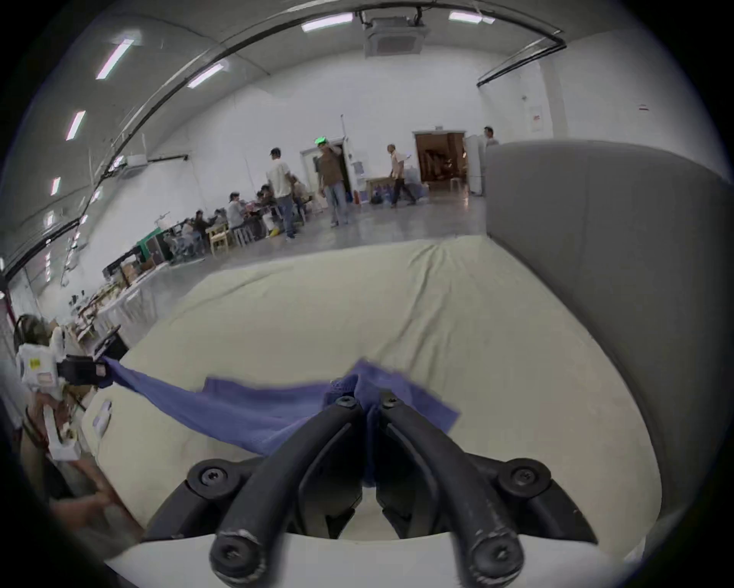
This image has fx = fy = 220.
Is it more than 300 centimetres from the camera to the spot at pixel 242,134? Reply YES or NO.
YES
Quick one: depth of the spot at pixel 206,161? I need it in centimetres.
About 556.9 centimetres.
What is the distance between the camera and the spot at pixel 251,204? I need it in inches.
170.3 inches or so.
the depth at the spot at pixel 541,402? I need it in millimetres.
Maybe 300 millimetres.
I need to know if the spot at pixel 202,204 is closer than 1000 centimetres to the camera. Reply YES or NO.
YES
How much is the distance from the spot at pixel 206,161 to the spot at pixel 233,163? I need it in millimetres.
1346 millimetres
